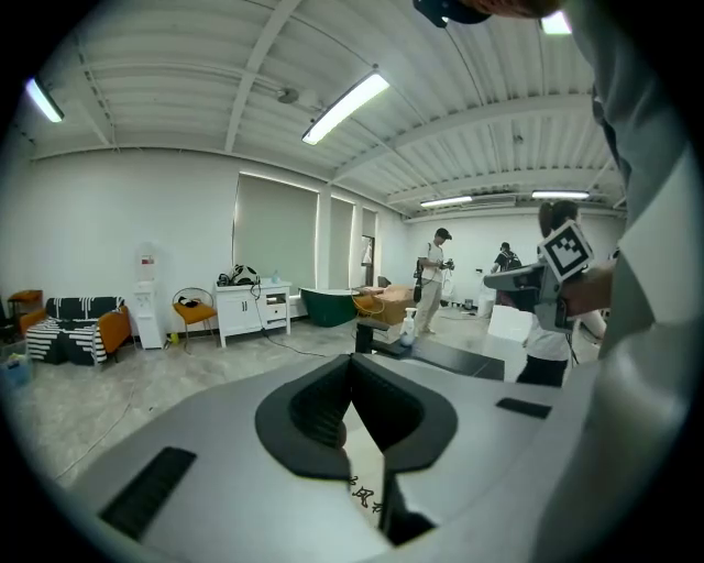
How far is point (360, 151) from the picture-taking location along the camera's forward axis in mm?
2276

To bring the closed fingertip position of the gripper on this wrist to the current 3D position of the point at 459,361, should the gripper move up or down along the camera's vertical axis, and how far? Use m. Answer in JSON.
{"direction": "down", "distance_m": 0.292}

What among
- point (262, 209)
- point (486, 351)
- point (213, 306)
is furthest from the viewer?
point (262, 209)

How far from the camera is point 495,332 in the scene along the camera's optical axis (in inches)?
44.49

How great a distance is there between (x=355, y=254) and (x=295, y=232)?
5.055ft

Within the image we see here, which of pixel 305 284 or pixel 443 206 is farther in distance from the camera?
pixel 443 206

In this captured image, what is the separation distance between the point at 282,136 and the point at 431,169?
257.4 cm

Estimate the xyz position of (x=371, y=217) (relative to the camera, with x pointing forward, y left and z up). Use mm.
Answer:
(4313, -610, 1570)

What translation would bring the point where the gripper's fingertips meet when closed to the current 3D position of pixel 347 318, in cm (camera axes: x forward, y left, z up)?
(279.9, 3.8, -72.6)

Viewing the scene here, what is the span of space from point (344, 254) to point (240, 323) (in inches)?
99.07

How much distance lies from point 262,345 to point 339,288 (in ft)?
6.81

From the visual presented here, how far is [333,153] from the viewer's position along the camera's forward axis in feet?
7.70

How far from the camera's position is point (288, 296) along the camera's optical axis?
7.604 ft

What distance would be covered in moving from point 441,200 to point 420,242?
1.89m

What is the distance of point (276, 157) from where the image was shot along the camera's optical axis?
7.162 ft

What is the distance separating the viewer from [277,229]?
2.65 meters

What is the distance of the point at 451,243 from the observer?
428.5cm

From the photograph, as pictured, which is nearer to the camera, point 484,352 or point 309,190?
point 484,352

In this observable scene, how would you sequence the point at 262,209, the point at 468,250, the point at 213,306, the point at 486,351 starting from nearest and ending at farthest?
the point at 486,351 < the point at 213,306 < the point at 262,209 < the point at 468,250

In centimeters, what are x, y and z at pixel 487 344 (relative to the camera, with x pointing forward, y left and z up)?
(114.6, -123.3, -61.9)

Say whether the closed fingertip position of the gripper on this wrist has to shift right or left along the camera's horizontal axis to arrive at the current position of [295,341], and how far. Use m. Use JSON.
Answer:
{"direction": "left", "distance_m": 0.745}

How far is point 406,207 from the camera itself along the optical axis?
15.405 ft

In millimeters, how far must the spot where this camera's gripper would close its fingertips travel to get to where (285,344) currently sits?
2274

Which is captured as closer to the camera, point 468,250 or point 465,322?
point 465,322

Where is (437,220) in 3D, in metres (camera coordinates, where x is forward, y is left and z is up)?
(4.527, -2.680, 1.656)

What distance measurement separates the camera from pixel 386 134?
1831mm

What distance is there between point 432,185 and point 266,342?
4.21 m
